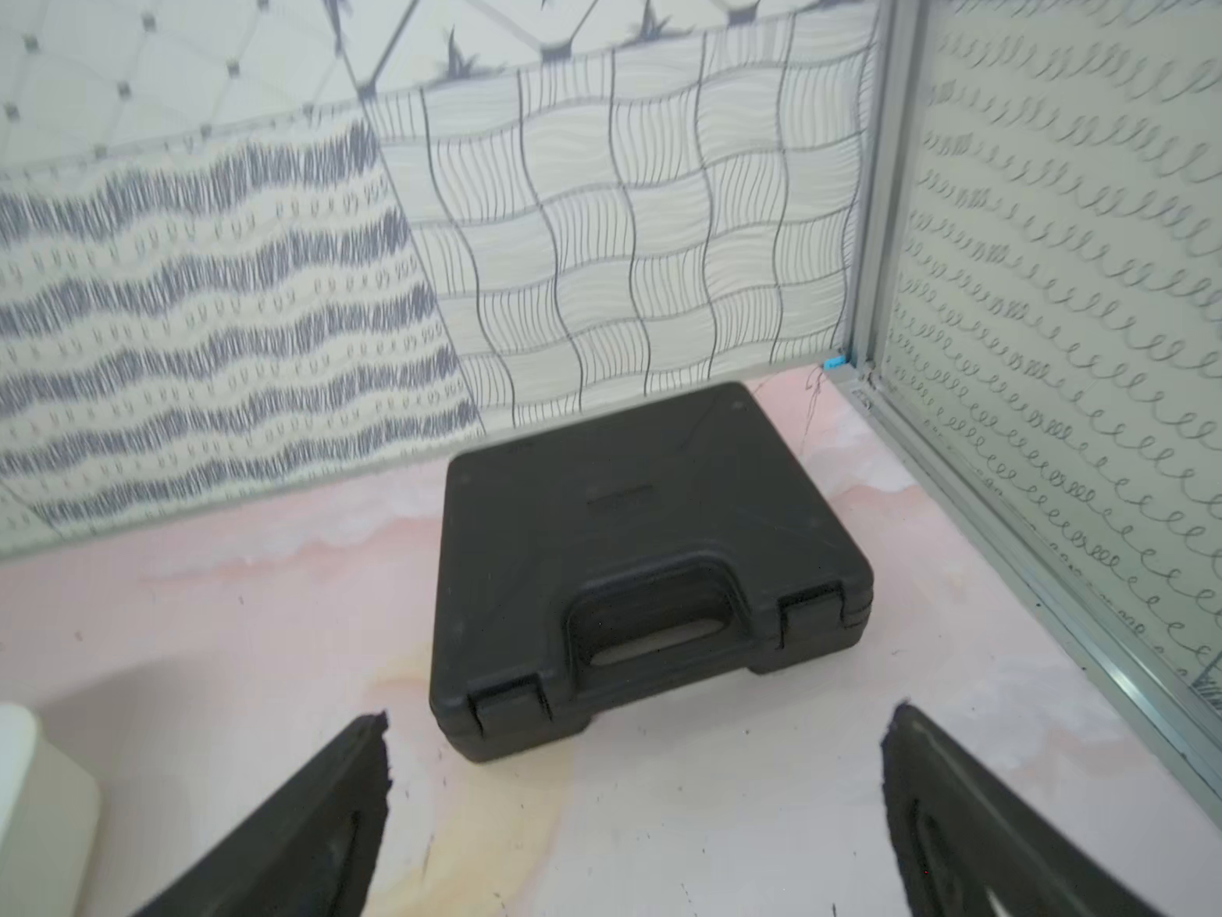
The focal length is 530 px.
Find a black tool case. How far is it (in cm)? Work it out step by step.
Position in the image: (639, 528)
Edges: (435, 620), (822, 497)
Size in pixels = sqrt((822 - 435)^2 + (620 - 497)^2) = 406 px
Actual size: about 22.5 cm
Distance = focal length * actual size / size in pixels = 530 * 22.5 / 406 = 29.4 cm
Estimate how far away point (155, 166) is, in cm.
36.3
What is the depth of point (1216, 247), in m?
0.252
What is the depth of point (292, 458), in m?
0.503
